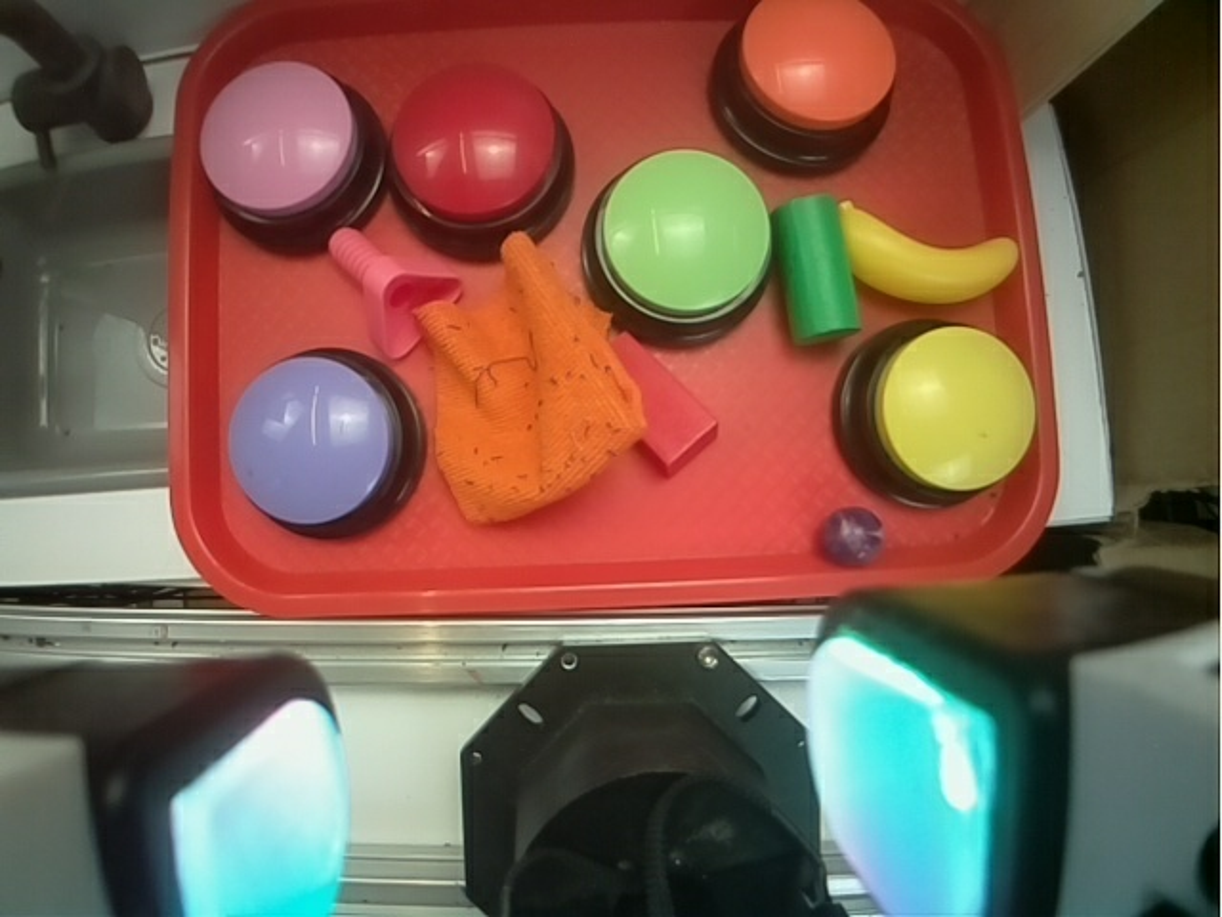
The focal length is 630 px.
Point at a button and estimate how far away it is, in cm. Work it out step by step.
Pixel: (472, 132)
Opposite edges: (390, 149), (564, 149)
Apparent size = 564 - 390 = 174 px
Physical size: about 7.4 cm
Depth = focal length * physical size / apparent size = 630 * 7.4 / 174 = 26.8 cm
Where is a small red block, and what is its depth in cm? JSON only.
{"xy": [665, 411], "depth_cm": 27.3}
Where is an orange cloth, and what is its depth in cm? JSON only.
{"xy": [526, 392], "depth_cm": 26.6}
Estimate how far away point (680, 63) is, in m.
0.295
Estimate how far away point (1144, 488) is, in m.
0.290
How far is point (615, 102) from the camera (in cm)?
29.4
